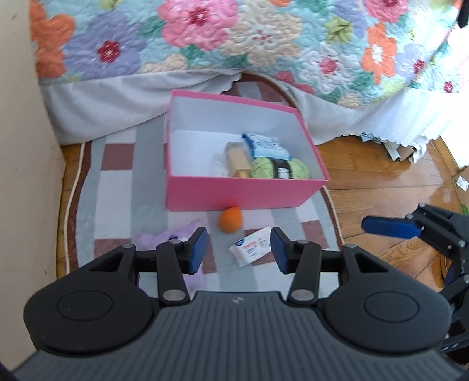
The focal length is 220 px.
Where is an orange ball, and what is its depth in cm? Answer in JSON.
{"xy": [230, 221], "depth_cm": 36.9}
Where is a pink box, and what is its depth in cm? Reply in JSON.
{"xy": [202, 122], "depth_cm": 48.1}
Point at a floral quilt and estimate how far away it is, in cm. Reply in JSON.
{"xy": [352, 53], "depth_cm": 36.7}
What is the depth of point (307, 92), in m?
0.493
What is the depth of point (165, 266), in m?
0.079
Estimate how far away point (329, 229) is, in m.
0.472
